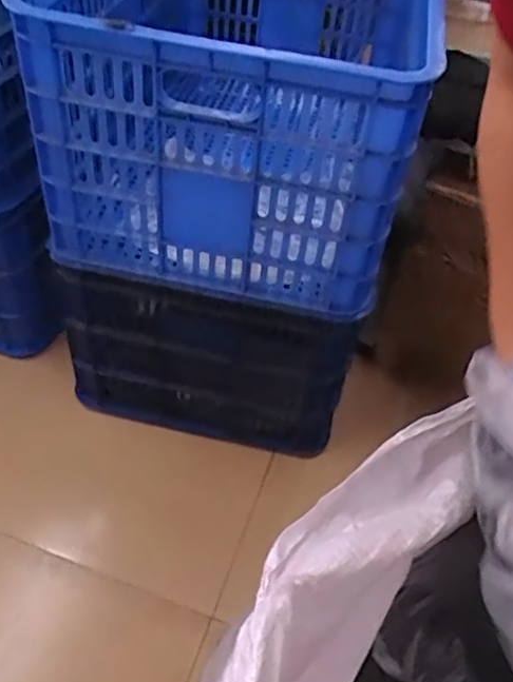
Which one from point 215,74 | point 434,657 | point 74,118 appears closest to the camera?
point 434,657

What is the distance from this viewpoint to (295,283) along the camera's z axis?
72.4cm

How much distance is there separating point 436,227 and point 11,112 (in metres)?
0.59

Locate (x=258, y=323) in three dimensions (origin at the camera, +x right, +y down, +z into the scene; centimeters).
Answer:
(0.2, -2.3, 78.4)

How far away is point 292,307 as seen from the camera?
746 millimetres

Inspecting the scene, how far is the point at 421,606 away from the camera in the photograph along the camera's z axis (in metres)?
0.55

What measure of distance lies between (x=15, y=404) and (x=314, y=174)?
63.4 centimetres

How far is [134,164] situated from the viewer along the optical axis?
2.128 feet

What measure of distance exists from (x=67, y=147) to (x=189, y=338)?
0.30 metres

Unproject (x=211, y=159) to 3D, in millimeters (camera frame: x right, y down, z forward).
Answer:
(-45, -184, 626)

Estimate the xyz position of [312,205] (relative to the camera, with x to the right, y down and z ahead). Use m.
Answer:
(0.058, -0.140, 0.641)

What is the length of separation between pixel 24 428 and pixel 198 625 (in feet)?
1.33

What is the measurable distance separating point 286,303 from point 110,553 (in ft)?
1.84

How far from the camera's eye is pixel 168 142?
61.9 centimetres

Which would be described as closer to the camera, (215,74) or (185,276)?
(215,74)

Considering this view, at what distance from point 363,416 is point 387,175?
57.2cm

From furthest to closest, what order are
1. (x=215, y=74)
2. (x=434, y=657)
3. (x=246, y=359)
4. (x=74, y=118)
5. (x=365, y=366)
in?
(x=365, y=366) > (x=246, y=359) > (x=74, y=118) > (x=215, y=74) > (x=434, y=657)

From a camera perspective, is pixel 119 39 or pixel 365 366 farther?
pixel 365 366

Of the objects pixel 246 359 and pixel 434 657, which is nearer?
pixel 434 657

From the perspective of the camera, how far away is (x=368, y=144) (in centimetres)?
57.7

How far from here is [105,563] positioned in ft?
3.42

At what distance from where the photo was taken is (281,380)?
33.10 inches

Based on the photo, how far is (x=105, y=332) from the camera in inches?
33.26
